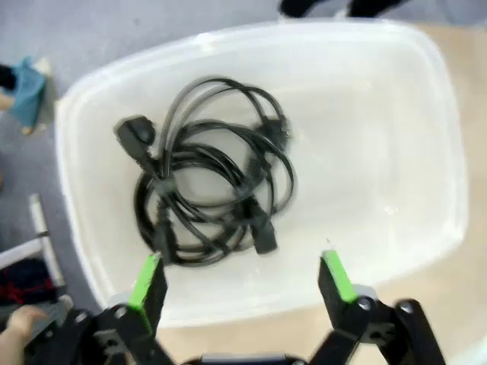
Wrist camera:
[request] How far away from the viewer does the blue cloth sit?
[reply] Roughly 101.7 centimetres
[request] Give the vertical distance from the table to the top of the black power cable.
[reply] Roughly 6.4 centimetres
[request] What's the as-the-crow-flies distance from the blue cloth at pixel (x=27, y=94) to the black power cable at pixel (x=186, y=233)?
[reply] Roughly 134.6 centimetres
